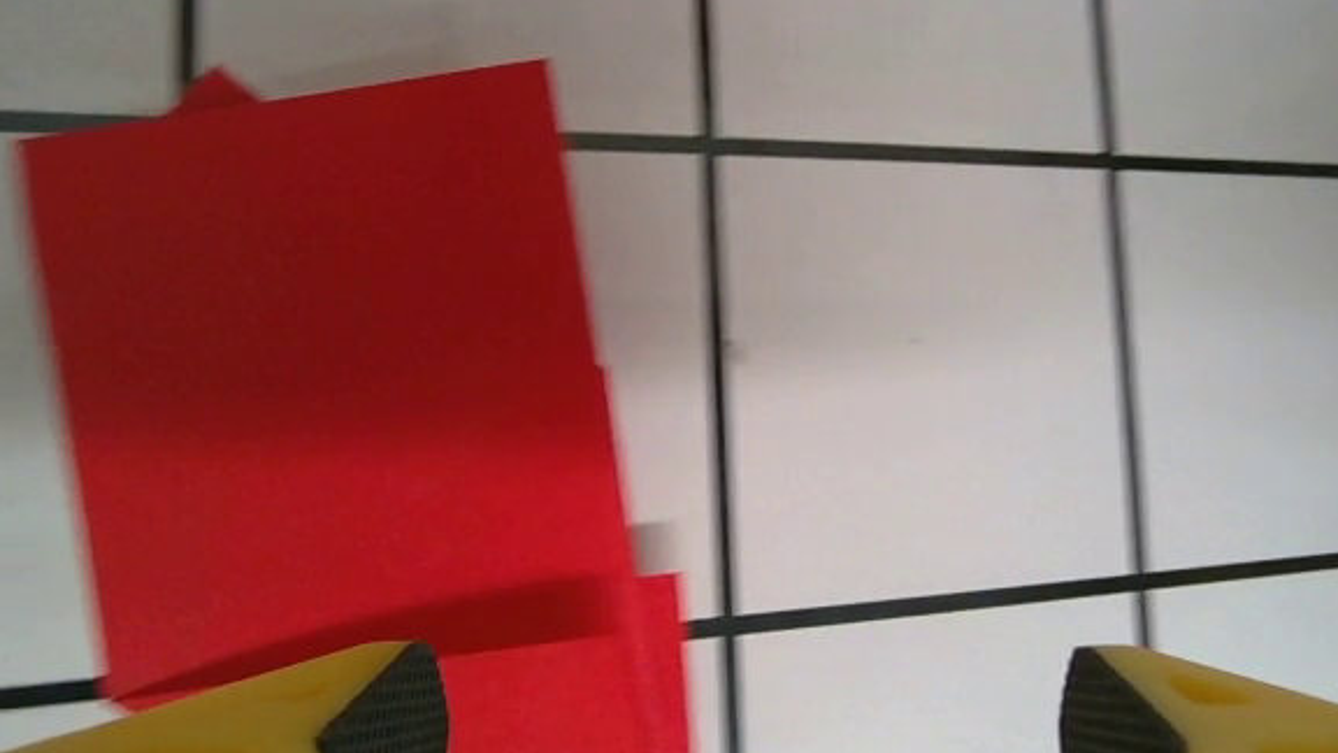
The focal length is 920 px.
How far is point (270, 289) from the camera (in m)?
0.169
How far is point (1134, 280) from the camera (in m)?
0.220
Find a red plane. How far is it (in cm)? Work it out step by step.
Position in the image: (326, 370)
Opposite edges: (89, 548), (616, 461)
Size in pixels = √((616 − 89)² + (548 − 461)²) = 534 px
Actual size ≈ 9.3 cm
Depth = focal length × actual size ÷ size in pixels = 920 × 9.3 ÷ 534 = 16.0 cm
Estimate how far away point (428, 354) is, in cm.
17.3
